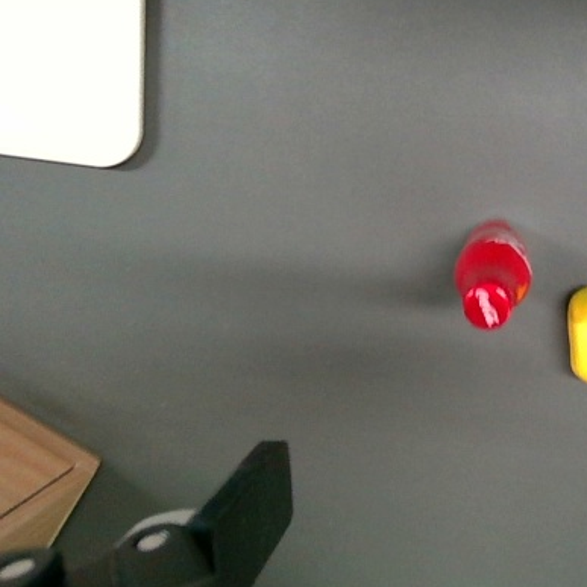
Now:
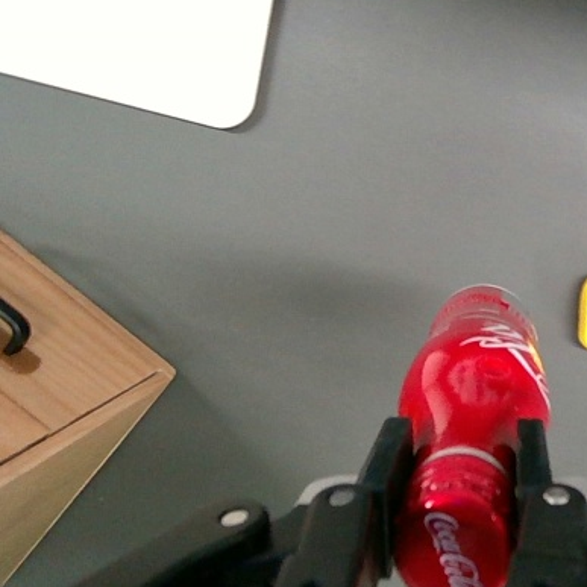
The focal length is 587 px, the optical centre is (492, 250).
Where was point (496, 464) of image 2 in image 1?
moved
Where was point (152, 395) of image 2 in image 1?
[68, 496]
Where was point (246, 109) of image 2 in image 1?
[134, 140]
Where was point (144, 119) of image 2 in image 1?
[16, 166]
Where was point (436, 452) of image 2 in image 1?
moved
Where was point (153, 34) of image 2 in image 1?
[10, 62]
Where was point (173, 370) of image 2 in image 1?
[95, 461]
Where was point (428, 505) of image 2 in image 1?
moved
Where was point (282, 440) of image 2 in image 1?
hidden
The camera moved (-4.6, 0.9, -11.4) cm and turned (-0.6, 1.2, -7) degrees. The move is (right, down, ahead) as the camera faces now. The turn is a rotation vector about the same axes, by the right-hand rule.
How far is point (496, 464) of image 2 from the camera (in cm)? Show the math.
Match in image 1: it moved, so can't triangulate
Estimated depth: about 13.2 cm
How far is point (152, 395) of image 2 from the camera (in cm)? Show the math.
Match in image 1: (68, 496)
Lens distortion: too large to triangulate
Estimated depth: about 62.4 cm
